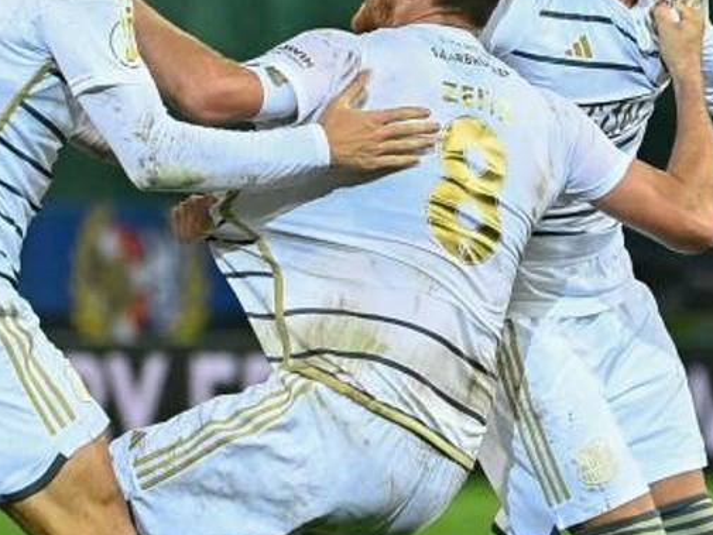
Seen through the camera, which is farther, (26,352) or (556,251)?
(556,251)

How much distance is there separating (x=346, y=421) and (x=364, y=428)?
36 millimetres

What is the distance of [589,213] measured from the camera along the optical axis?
12.7 m

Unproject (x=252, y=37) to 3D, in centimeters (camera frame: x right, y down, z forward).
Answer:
(-82, -181, 4524)

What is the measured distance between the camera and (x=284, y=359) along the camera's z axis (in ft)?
35.7

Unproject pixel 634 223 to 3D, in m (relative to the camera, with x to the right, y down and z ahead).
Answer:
(0.55, -0.09, 11.39)

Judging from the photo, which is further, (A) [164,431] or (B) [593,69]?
(B) [593,69]

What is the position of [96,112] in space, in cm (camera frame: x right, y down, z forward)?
(-47, -28, 1032)

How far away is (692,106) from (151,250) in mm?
23872

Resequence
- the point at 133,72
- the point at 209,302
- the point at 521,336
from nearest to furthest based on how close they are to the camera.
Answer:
the point at 133,72 < the point at 521,336 < the point at 209,302

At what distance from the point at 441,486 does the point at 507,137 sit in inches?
27.6

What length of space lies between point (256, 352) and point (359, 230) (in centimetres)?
2216

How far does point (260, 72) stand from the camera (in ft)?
35.6

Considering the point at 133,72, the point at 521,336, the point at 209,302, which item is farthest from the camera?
the point at 209,302

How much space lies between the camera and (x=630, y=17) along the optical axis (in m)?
12.7

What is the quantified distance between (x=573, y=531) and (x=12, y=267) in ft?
6.27

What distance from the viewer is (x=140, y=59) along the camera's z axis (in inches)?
410

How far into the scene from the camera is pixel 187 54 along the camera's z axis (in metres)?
10.8

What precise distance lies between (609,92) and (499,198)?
5.83 feet

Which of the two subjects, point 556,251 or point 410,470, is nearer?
point 410,470

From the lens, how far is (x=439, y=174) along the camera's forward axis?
35.6ft

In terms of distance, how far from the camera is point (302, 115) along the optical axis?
10.9 meters

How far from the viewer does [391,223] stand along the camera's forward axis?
1084cm
